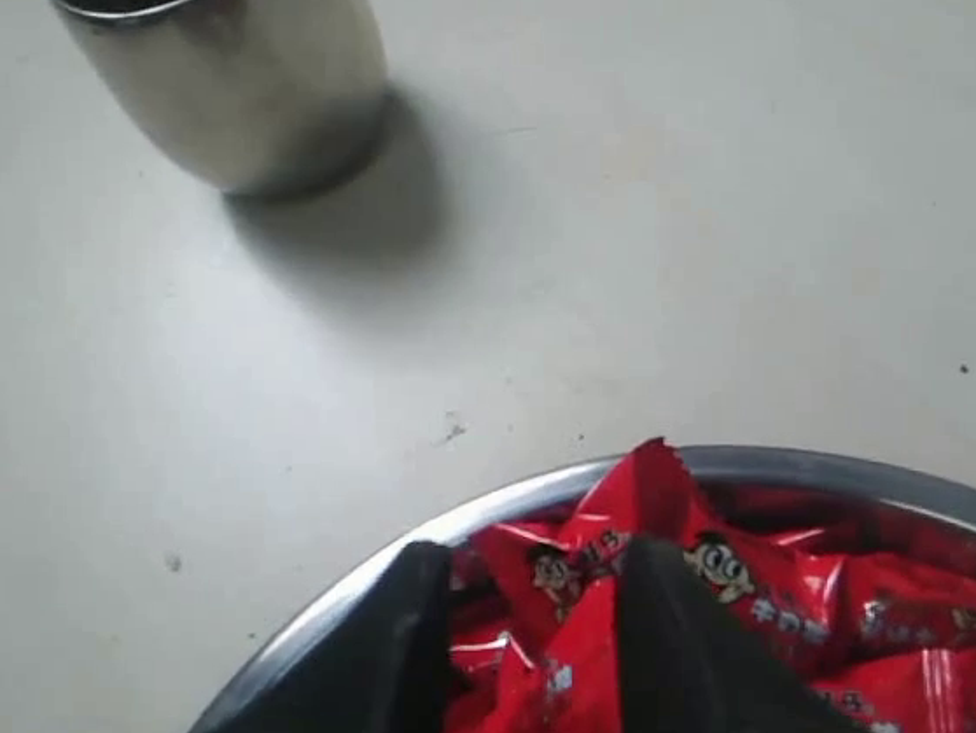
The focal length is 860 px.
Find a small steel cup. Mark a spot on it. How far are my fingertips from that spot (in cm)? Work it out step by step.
Where the fingertips would meet: pixel (537, 600), depth ≈ 12.0 cm
Small steel cup: pixel (254, 83), depth ≈ 21.9 cm
Ahead = object depth − fingertip depth = 21.9 − 12.0 = 9.9 cm
Right of the fingertips ≈ -7.2 cm
Down from the fingertips ≈ -10.4 cm
Straight-line distance = √(ahead² + right² + down²) = √(9.9² + (-7.2)² + (-10.4)²) = 16.1 cm
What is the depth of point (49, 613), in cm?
21.8
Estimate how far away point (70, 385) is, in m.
0.248
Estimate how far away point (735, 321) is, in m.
0.219
